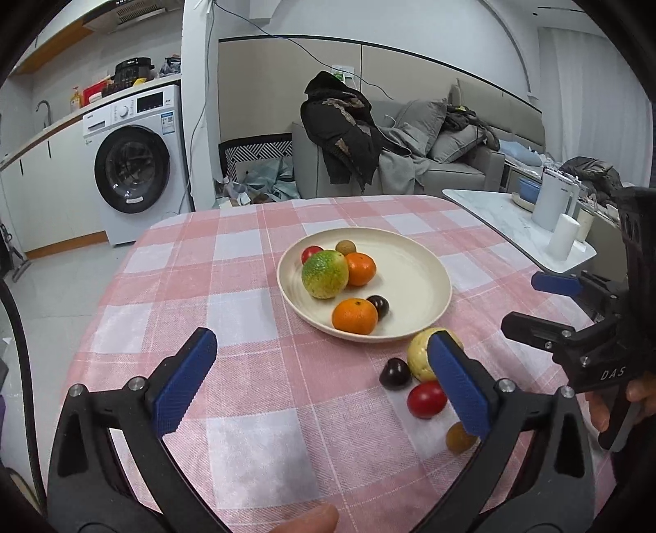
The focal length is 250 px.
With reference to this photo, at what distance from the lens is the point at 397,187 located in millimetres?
1192

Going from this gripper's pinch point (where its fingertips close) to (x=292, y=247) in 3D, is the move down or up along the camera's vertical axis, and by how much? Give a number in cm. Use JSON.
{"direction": "up", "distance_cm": 4.5}

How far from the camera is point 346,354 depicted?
0.214m

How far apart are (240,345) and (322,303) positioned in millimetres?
97

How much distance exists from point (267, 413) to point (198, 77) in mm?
1346

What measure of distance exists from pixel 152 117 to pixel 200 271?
1118 millimetres

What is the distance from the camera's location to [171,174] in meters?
1.079

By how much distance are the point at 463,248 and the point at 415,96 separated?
1.870 m

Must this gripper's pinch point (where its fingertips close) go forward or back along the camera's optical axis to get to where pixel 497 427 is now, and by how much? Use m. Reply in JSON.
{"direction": "back", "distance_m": 0.085}

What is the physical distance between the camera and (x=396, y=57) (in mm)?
1432

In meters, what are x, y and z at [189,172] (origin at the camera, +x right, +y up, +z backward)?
(-0.692, 0.441, -1.141)

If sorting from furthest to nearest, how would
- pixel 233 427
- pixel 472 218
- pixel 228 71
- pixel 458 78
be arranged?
1. pixel 458 78
2. pixel 228 71
3. pixel 472 218
4. pixel 233 427

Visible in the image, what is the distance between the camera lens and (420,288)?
286mm

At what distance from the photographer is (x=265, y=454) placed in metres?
0.134

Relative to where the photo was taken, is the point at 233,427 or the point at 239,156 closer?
the point at 233,427

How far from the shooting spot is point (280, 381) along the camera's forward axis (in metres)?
0.189

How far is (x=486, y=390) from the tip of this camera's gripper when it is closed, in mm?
89

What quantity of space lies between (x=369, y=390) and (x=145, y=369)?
0.206 metres

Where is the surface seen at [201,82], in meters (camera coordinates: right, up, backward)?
(-0.582, 0.848, -0.905)

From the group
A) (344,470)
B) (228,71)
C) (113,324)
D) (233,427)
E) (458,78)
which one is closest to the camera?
(344,470)

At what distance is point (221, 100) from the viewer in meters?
1.388

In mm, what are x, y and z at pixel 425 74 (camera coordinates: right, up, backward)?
(854, 1488, -1534)

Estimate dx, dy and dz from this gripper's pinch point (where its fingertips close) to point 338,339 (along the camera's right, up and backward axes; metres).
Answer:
(0.017, -0.044, -0.098)

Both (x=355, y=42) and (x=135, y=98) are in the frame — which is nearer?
(x=135, y=98)

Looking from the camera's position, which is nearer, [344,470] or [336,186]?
[344,470]

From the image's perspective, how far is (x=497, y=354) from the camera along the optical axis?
0.198 meters

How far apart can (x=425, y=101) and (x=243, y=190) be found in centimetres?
125.7
